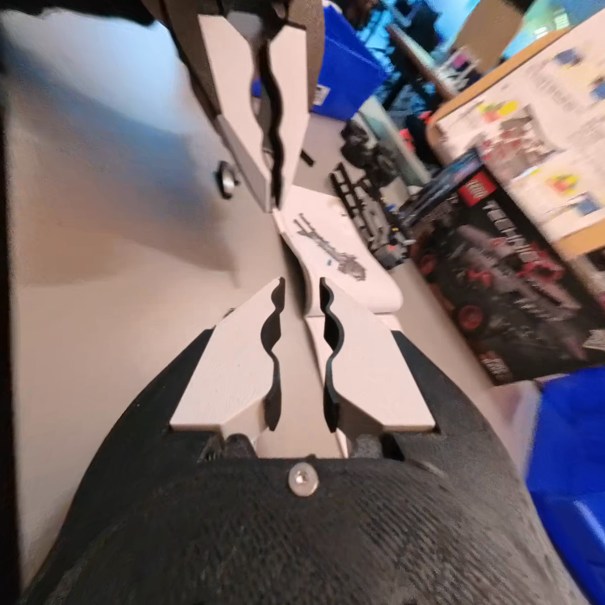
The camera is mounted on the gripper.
[INFO] farther of the surface at [294, 129] and the surface at [20, 585]: The surface at [294, 129]
[INFO] the surface at [58, 60] → the surface at [506, 413] length: 0.623m
[INFO] the surface at [203, 137] depth estimate: 0.282m
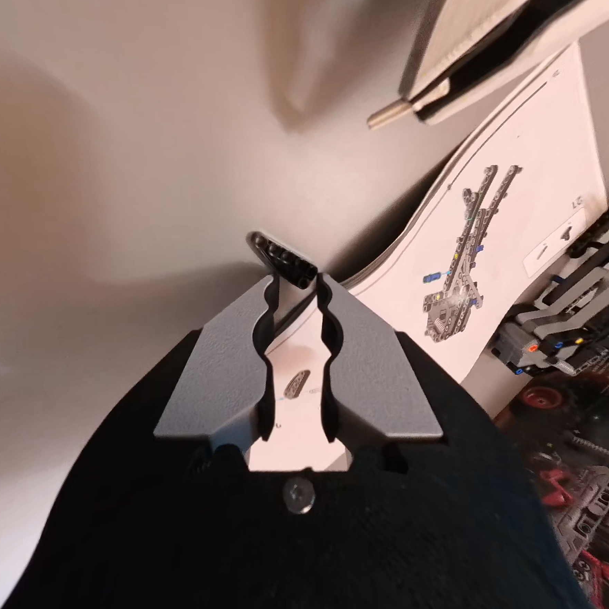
[INFO] farther of the surface at [411, 530] and the surface at [7, 254]: The surface at [7, 254]
[INFO] the surface at [7, 254] → the surface at [415, 401] length: 0.167m
[INFO] the surface at [563, 446] depth estimate: 0.239m
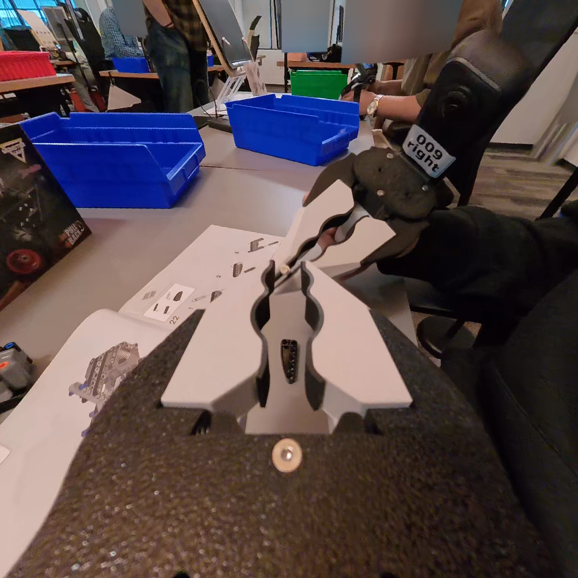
[INFO] farther of the surface at [572, 185] and the surface at [76, 302]: The surface at [572, 185]
[INFO] the surface at [283, 408] → the surface at [25, 3] length: 7.109m
[INFO] the surface at [49, 487] depth estimate: 0.156m
